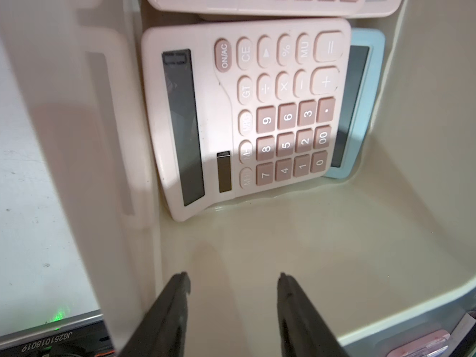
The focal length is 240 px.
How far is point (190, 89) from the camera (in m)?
0.14
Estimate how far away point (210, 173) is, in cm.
17.5
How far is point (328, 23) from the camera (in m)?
0.16
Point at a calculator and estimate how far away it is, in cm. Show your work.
Location: (245, 83)
Edge pixels: (244, 21), (258, 191)
Span in the image = sqrt((258 - 244)^2 + (191 - 21)^2) = 171 px
Physical span ≈ 11.8 cm
Depth = focal length * physical span / span in the image = 240 * 11.8 / 171 = 16.6 cm
